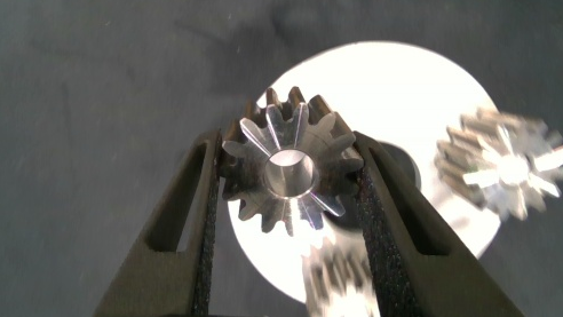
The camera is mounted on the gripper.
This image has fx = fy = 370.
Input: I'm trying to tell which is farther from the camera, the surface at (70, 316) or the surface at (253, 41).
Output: the surface at (70, 316)
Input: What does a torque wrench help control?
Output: how tightly a bolt is fastened
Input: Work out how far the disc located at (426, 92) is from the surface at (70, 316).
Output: about 0.222 m
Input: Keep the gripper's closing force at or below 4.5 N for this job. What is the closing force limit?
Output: 4.5 N
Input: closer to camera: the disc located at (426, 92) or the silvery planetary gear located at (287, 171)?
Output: the silvery planetary gear
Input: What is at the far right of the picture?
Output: a blurry metal gear
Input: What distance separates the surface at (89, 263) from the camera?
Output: about 0.193 m
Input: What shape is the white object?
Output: It is round and flat, like a disc.
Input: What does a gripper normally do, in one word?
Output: Grasping
